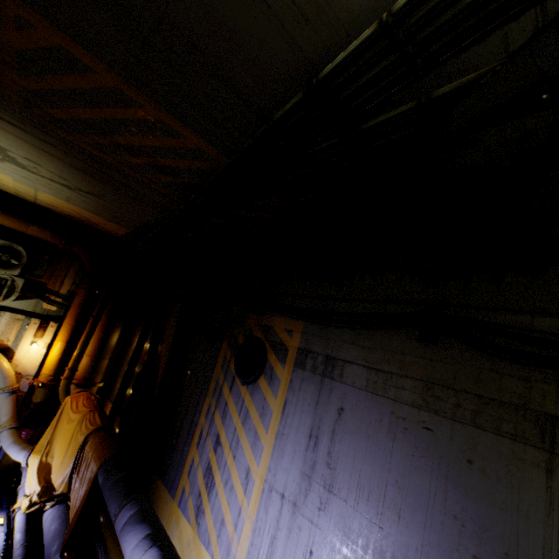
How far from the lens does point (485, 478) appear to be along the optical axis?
238cm

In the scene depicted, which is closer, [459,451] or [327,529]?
[459,451]

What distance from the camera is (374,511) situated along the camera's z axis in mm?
2867

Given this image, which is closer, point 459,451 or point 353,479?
point 459,451

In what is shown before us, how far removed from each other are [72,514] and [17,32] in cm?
741

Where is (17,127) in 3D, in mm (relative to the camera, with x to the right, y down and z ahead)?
(-3923, -2273, 4191)

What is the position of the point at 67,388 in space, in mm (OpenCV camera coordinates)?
(-5953, 3056, 7855)

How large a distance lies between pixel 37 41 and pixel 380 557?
5.83 metres

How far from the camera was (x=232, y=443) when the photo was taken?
15.2 feet

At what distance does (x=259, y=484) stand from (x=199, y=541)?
1.59 meters

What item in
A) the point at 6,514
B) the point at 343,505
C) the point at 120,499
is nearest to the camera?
the point at 343,505

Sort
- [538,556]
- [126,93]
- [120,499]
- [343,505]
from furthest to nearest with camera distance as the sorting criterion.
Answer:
[120,499]
[343,505]
[126,93]
[538,556]

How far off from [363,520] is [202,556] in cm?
297

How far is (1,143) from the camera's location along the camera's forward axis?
16.0ft

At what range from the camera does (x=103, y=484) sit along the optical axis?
4676 millimetres

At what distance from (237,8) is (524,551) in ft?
14.5

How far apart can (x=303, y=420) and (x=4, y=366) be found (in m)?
8.48

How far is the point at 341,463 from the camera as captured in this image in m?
3.27

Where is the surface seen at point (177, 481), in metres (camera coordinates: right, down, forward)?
(-1.92, 3.82, 5.28)

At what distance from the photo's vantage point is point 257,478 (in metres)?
4.03

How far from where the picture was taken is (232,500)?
13.8 ft

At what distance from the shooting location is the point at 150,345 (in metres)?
7.88

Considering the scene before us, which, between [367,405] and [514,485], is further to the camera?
[367,405]
